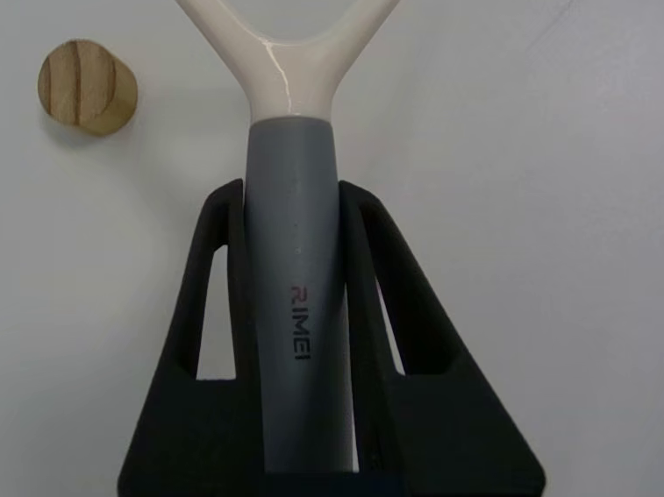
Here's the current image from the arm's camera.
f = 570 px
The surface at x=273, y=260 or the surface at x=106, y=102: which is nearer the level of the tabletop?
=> surface at x=106, y=102
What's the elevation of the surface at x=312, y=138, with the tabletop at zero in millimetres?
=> 95
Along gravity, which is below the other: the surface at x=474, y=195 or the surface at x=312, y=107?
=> surface at x=474, y=195
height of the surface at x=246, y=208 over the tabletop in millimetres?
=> 97
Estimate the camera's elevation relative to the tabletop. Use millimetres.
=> 212
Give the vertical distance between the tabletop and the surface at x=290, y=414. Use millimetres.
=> 108
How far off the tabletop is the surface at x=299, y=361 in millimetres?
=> 106
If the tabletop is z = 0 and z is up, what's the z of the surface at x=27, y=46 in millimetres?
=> 0
